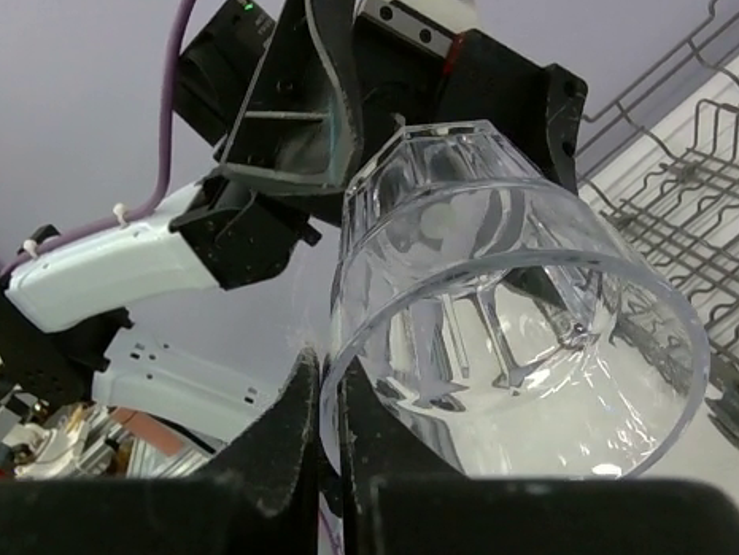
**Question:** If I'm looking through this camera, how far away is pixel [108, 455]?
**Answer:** 51.1 inches

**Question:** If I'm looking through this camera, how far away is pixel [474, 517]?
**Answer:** 1.3 inches

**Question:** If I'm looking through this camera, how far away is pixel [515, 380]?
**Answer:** 6.4 inches

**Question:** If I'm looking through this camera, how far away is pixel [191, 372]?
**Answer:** 20.7 inches

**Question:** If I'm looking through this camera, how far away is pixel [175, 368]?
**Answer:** 20.6 inches

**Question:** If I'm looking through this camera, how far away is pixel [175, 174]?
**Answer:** 28.5 inches

